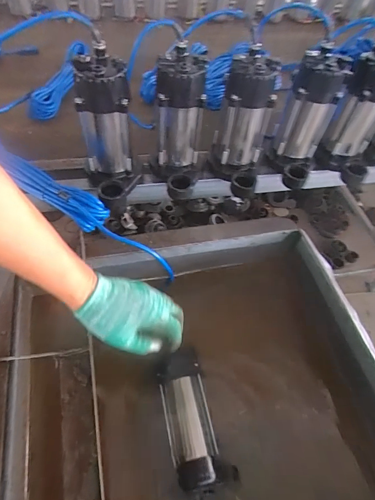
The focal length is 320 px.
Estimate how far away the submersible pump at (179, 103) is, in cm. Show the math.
Edge pixels: (183, 39), (171, 178)
Physical size ≈ 27.3 cm
Size in the image = √((183 - 171)² + (178 - 39)²) = 140 px
Depth = focal length · physical size / size in the image = 320 · 27.3 / 140 = 62.4 cm
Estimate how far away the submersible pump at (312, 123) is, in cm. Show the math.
Edge pixels: (339, 56), (284, 185)
Physical size ≈ 29.9 cm
Size in the image = √((339 - 284)² + (185 - 56)²) = 140 px
Depth = focal length · physical size / size in the image = 320 · 29.9 / 140 = 68.3 cm
